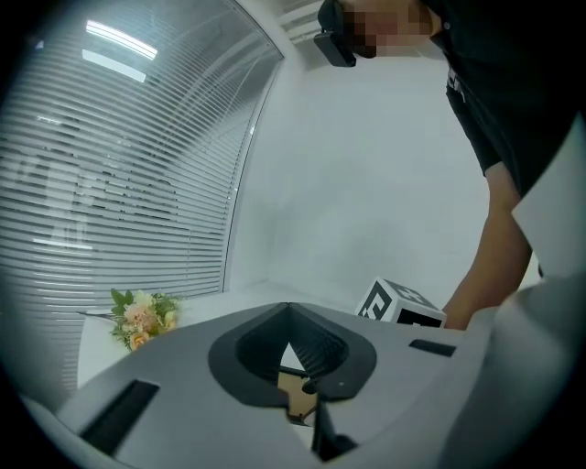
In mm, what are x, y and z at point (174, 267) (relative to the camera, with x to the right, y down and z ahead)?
(-421, 120, 394)

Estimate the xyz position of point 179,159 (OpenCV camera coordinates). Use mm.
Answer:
(-395, -257, 362)

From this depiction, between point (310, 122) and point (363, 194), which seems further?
point (310, 122)

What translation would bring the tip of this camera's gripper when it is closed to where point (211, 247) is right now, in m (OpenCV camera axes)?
(-0.349, 0.004, 0.414)

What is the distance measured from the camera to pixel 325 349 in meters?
0.063

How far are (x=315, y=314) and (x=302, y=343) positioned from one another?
27mm

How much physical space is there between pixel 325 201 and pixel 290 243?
0.991ft

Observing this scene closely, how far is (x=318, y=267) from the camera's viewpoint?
27.97 inches

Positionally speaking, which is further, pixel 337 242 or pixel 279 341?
pixel 337 242

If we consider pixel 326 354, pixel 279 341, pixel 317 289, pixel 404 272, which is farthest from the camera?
pixel 317 289

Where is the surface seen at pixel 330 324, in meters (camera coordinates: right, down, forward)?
(0.021, 0.050, 0.067)

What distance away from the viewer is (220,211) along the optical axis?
550mm

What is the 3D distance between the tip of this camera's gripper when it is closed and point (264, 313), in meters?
0.038

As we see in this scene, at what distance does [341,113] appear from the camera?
27.08 inches

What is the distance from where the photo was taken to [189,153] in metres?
0.387

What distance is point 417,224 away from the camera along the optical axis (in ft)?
1.702

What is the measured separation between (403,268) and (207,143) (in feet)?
3.330

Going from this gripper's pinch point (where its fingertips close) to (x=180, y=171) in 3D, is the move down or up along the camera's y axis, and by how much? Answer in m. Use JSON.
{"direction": "up", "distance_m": 0.271}

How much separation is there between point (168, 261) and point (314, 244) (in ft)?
2.116

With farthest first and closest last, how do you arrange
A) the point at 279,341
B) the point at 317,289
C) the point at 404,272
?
the point at 317,289 > the point at 404,272 > the point at 279,341

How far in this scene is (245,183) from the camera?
64.5 cm

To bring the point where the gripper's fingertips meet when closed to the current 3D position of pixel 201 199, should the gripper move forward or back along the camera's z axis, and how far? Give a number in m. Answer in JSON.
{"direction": "forward", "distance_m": 0.360}

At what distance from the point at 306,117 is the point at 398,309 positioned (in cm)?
108.9

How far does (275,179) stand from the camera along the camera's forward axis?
0.809 m

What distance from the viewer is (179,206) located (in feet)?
1.303

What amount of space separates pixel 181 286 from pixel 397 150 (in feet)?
3.812

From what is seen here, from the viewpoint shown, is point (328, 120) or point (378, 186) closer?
point (378, 186)
